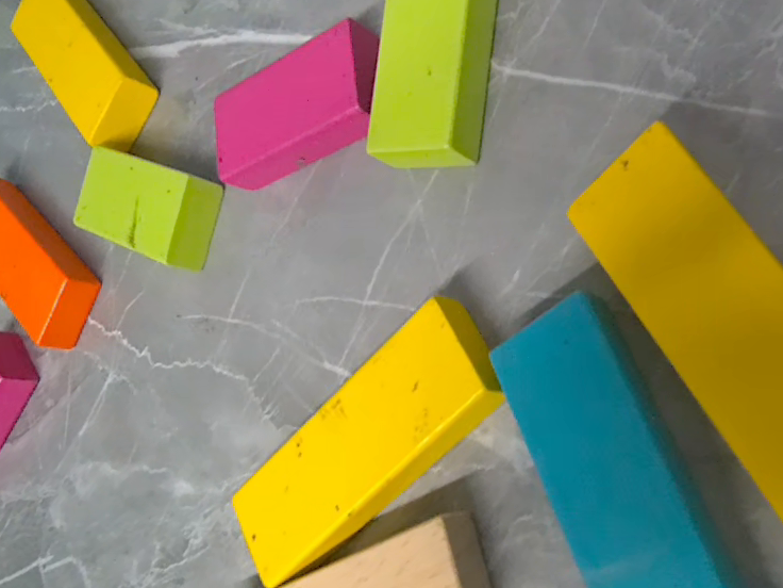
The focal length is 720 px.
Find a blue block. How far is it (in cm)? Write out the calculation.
Location: (632, 518)
Edges: (568, 543), (696, 490)
Span in the image = √((696 − 568)² + (543 − 490)²) = 139 px
Physical span ≈ 3.0 cm
Depth = focal length × physical span ÷ span in the image = 720 × 3.0 ÷ 139 = 15.5 cm
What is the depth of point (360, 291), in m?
0.218
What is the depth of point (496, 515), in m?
0.189
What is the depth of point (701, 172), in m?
0.158
